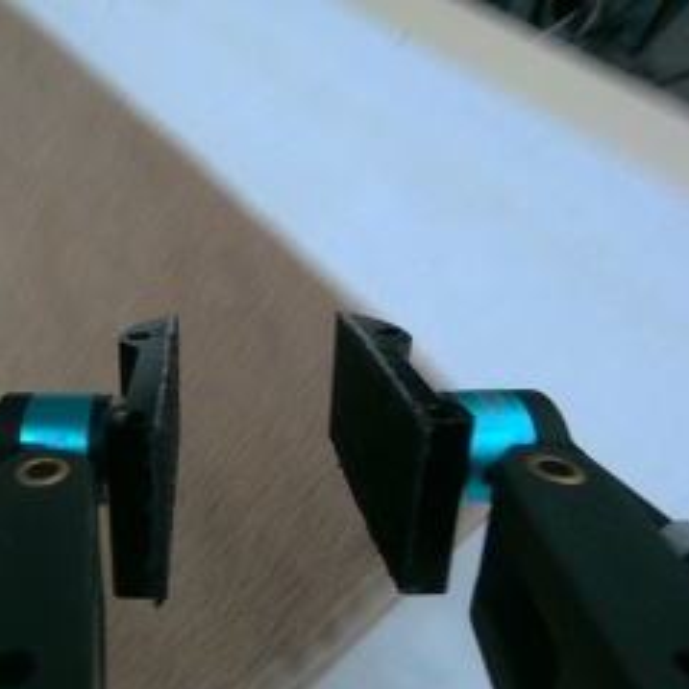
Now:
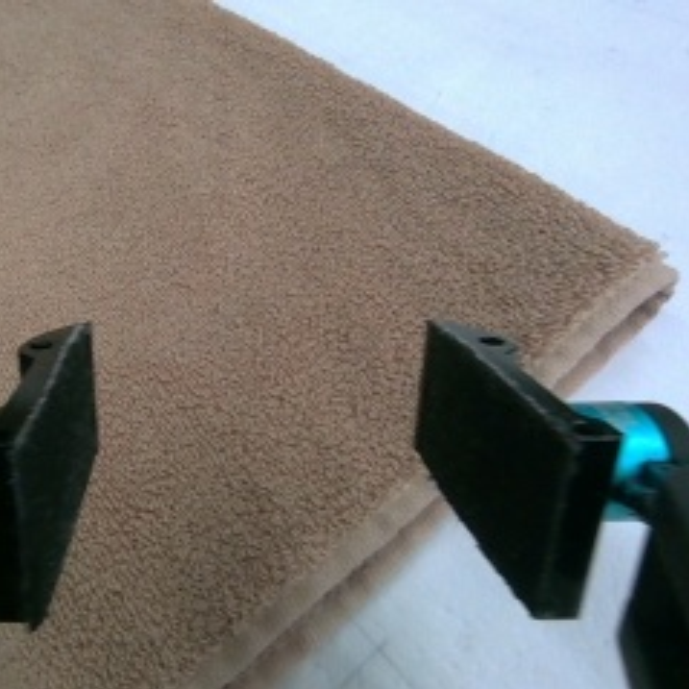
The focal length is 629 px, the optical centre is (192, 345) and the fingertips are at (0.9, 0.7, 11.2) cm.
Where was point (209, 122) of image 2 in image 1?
[106, 247]
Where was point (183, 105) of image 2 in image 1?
[82, 221]
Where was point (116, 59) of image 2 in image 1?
[23, 154]
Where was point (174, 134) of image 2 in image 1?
[70, 255]
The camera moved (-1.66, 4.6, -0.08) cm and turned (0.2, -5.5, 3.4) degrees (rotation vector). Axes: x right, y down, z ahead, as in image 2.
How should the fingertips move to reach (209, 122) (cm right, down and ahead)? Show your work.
Same point in image 1: (106, 247)
Lens distortion: small
With the camera's turn undone = (106, 247) rotated by (-0.2, 5.5, -3.4) degrees = (161, 254)
Shift in y = 254 - 122 = 132 px
Pixels from centre = 254 - 345 = -91 px
Depth = (focal length * move down - pixels from centre * move ahead) / shift = (629 * 4.6 - (-91) * (-0.08)) / 132 = (2893.4 - 7.28) / 132 = 2886.12 / 132 = 21.9 cm
Right of the camera = (x - centre x) * depth / focal length = (209 - 192) * 21.9 / 629 = 0.6 cm
Down from the camera = (y - centre y) * depth / focal length = (122 - 345) * 21.9 / 629 = -7.8 cm
Offset = (right, down, depth) - fingertips = (0.6, -7.8, 21.9) - (0.9, 0.7, 11.2) = (-0.3, -8.5, 10.7) cm
Between the fingers? no
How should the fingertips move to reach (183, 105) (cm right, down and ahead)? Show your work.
Same point in image 1: (82, 221)
Lens distortion: small
With the camera's turn undone = (82, 221) rotated by (-0.2, 5.5, -3.4) degrees = (136, 230)
Shift in y = 230 - 105 = 125 px
Pixels from centre = 230 - 345 = -115 px
Depth = (focal length * move down - pixels from centre * move ahead) / shift = (629 * 4.6 - (-115) * (-0.08)) / 125 = (2893.4 - 9.2) / 125 = 2884.2 / 125 = 23.1 cm
Right of the camera = (x - centre x) * depth / focal length = (183 - 192) * 23.1 / 629 = -0.3 cm
Down from the camera = (y - centre y) * depth / focal length = (105 - 345) * 23.1 / 629 = -8.8 cm
Offset = (right, down, depth) - fingertips = (-0.3, -8.8, 23.1) - (0.9, 0.7, 11.2) = (-1.2, -9.5, 11.9) cm
Between the fingers? no
